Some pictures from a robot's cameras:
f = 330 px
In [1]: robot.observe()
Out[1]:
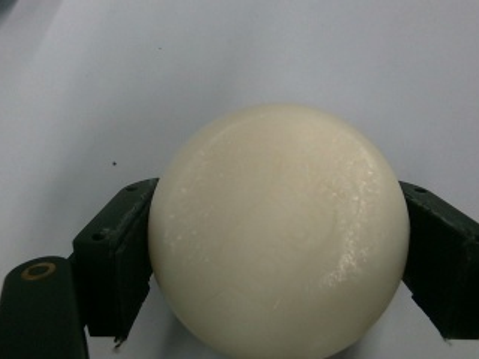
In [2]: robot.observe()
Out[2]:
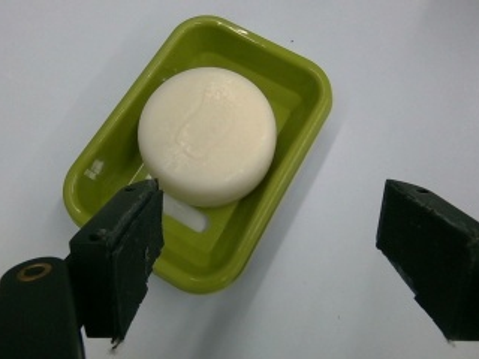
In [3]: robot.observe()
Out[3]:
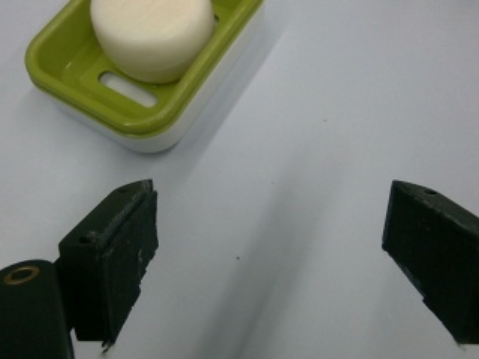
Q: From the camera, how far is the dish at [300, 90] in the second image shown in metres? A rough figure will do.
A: 0.18 metres
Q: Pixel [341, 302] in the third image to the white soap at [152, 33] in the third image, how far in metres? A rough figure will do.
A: 0.17 metres
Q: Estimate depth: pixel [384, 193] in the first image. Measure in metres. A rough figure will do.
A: 0.07 metres
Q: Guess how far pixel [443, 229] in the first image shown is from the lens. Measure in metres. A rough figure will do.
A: 0.07 metres
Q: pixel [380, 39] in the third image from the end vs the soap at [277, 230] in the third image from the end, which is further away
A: pixel [380, 39] in the third image from the end
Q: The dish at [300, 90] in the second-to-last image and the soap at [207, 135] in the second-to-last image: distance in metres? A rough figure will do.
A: 0.07 metres
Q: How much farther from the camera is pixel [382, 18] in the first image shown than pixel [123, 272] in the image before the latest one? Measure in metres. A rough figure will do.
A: 0.05 metres
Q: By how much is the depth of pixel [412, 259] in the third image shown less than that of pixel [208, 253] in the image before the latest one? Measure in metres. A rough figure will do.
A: 0.08 metres
